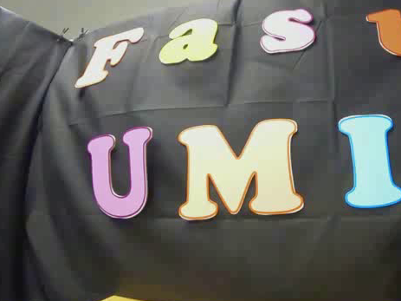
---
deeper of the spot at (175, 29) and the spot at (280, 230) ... spot at (175, 29)
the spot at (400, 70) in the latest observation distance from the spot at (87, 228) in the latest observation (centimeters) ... 126.7
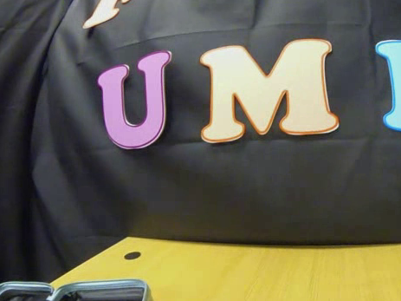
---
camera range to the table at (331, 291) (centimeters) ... 45.4
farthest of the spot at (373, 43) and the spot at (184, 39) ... spot at (184, 39)
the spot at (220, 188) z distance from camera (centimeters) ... 78.7
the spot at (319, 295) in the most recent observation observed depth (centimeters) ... 44.8
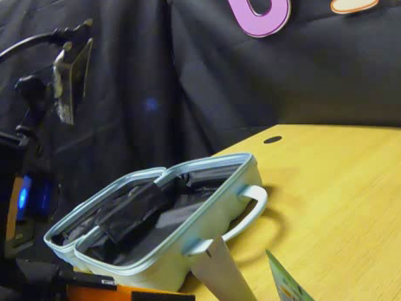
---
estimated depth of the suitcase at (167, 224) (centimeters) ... 49.7
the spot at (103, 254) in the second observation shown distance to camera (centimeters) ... 81.6
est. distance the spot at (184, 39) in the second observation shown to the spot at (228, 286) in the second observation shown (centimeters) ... 80.3
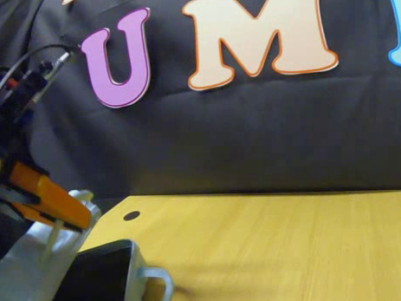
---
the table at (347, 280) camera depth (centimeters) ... 35.9
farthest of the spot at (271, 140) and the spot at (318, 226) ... spot at (271, 140)
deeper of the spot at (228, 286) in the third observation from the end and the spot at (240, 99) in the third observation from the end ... spot at (240, 99) in the third observation from the end
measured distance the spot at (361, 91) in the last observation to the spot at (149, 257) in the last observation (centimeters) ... 64.5
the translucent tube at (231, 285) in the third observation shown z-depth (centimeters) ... 17.5
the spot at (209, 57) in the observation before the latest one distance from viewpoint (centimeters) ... 106.9
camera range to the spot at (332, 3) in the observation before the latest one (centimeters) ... 55.1
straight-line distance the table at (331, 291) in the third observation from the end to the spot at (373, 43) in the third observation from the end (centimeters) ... 73.9
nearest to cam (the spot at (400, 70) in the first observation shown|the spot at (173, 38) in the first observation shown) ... spot at (400, 70) in the first observation shown
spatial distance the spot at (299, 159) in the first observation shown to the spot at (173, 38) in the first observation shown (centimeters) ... 77.7
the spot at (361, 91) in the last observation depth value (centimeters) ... 56.2
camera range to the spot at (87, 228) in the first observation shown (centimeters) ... 97.7
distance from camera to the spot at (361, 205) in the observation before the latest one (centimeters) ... 33.7
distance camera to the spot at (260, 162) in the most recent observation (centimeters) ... 72.2
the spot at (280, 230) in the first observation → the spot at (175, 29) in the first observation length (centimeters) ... 99.1
